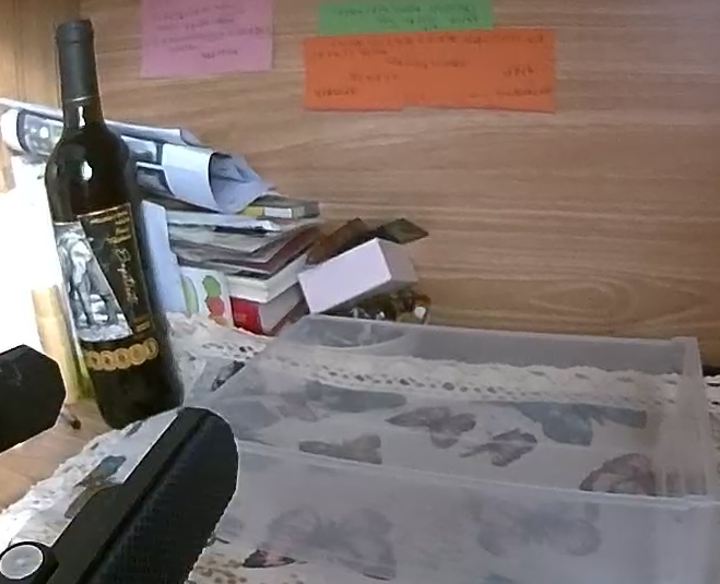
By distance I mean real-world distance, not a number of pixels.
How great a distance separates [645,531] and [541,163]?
0.317 metres

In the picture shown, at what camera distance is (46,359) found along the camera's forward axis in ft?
0.448

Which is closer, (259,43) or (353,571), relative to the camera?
(353,571)

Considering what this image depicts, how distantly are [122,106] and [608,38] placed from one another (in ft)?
1.490

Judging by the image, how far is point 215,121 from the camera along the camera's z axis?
0.586m

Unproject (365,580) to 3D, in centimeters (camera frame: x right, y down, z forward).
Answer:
(-0.3, 14.1, 31.2)

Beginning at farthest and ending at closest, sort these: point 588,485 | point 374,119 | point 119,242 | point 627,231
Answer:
1. point 374,119
2. point 627,231
3. point 119,242
4. point 588,485

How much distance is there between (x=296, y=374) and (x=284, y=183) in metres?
0.179

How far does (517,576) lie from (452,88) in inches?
14.10

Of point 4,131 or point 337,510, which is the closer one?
point 337,510

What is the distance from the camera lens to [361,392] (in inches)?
19.12

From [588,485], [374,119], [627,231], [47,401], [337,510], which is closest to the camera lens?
[47,401]

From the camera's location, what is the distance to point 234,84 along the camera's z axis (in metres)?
0.567

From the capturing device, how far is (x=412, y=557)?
300mm

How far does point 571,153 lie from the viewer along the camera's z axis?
479 mm

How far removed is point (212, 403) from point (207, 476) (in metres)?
0.265

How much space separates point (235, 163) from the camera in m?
0.536

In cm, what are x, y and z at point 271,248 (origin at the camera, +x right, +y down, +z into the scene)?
(-6.6, -3.1, 49.3)

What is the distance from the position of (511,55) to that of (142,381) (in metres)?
0.364

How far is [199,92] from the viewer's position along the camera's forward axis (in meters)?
0.583

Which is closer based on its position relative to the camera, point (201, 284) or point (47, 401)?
point (47, 401)

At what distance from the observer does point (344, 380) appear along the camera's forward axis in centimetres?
48.6

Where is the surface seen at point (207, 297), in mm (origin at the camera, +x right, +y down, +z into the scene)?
(-118, 5, 507)
